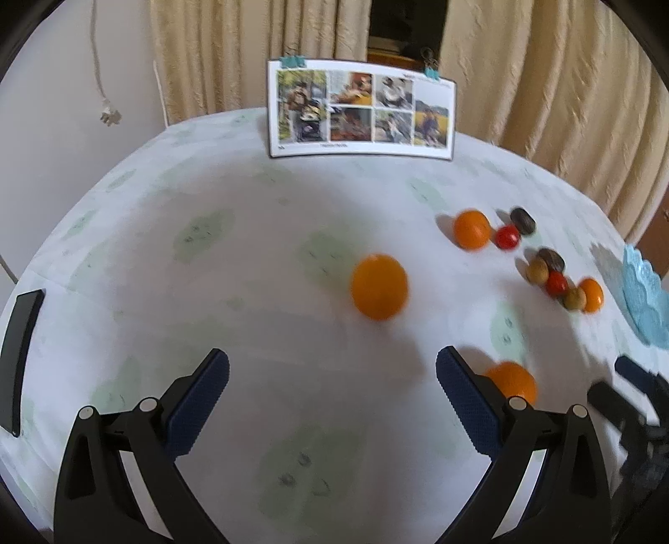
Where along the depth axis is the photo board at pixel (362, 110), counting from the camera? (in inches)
12.0 inches

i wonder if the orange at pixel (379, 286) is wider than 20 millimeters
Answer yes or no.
yes

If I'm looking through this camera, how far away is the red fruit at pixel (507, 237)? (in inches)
8.6 inches

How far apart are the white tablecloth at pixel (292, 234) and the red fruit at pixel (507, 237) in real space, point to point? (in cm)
21.4 centimeters

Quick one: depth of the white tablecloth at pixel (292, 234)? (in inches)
8.6 inches

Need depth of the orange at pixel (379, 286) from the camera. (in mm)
151 millimeters

